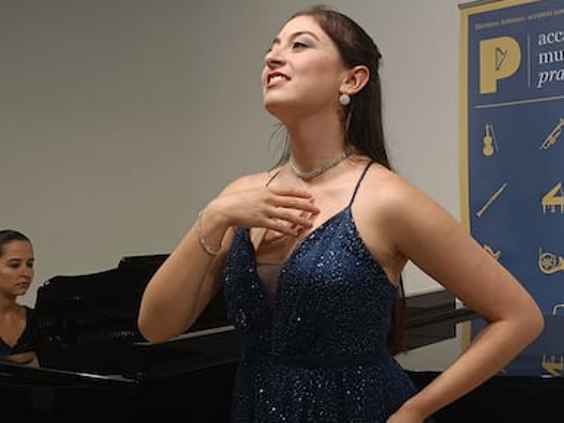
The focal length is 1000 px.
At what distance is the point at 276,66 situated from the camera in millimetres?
1588

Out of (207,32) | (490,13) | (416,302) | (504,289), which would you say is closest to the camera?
(504,289)

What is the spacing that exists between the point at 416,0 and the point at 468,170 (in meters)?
0.72

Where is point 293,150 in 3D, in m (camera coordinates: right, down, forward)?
(0.02, -0.10, 1.64)

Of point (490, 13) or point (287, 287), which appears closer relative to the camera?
point (287, 287)

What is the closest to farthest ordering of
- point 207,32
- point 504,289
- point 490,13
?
point 504,289
point 490,13
point 207,32

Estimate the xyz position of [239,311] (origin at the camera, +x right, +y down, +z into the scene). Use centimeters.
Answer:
(-7, 16, 159)

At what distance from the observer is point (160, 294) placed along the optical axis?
1628 millimetres

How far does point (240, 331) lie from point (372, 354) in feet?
0.74

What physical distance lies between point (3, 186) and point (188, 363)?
361cm

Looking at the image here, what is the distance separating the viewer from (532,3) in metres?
3.58

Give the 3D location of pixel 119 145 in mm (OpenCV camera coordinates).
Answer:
(-895, -359, 5566)

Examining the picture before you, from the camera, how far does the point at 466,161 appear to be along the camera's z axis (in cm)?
381

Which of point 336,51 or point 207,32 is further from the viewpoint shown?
point 207,32

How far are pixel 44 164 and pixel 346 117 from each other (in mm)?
4107

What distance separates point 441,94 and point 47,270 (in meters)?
2.61

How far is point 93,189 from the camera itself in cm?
557

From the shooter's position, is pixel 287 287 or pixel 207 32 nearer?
pixel 287 287

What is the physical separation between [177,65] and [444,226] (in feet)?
13.0

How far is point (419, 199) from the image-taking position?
153cm

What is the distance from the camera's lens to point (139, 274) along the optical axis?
2.51 m

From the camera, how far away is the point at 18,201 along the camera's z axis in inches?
215

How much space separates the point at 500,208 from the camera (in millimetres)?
3696
